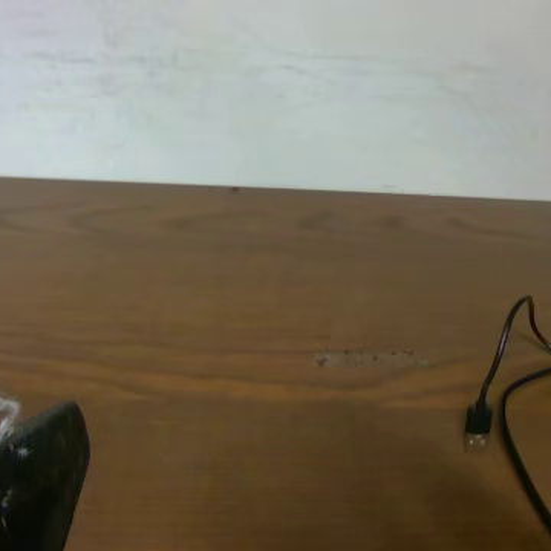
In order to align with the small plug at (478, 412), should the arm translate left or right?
Right.
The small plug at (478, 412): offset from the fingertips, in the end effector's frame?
Right by 0.097 m, then down by 0.144 m, then forward by 0.184 m.
